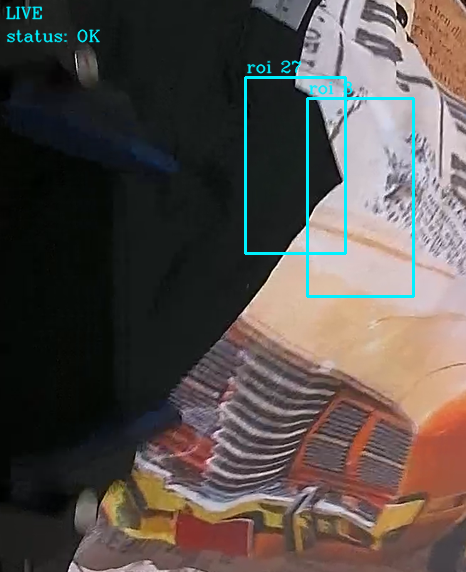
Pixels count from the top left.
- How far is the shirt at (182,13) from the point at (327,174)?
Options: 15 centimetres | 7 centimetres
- 7 centimetres
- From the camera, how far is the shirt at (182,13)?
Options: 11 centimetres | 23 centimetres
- 11 centimetres
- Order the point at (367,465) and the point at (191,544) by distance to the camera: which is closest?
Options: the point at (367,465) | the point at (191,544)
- the point at (191,544)
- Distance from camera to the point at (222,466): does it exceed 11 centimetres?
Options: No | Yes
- Yes
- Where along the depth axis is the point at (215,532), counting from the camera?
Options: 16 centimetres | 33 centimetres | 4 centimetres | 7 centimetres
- 16 centimetres
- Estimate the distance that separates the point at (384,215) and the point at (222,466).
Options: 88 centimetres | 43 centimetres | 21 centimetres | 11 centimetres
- 11 centimetres
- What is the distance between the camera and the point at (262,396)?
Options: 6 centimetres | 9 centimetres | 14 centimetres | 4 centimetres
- 14 centimetres
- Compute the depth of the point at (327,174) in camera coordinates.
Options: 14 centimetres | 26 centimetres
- 14 centimetres
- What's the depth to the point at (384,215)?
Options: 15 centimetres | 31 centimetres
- 15 centimetres
